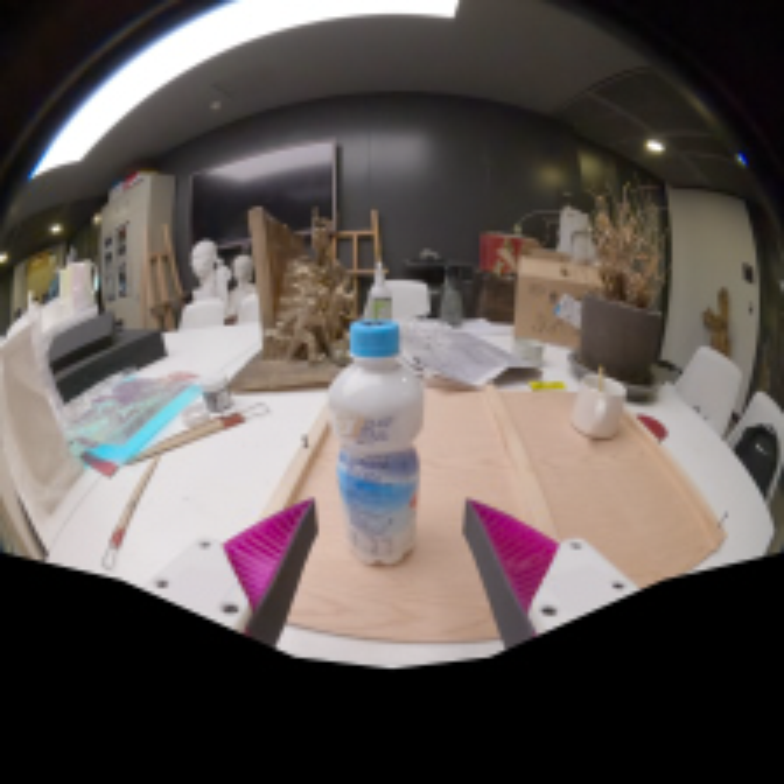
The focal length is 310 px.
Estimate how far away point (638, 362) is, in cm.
50.1
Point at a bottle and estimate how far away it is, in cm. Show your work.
Location: (376, 449)
Edge pixels: (341, 442), (411, 442)
Size in the image = 411 - 341 = 70 px
Actual size ~ 4.5 cm
Depth = focal length * actual size / size in the image = 310 * 4.5 / 70 = 19.9 cm
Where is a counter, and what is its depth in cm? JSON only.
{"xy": [596, 491], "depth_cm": 30.5}
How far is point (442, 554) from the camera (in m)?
0.253
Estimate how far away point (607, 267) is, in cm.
52.4
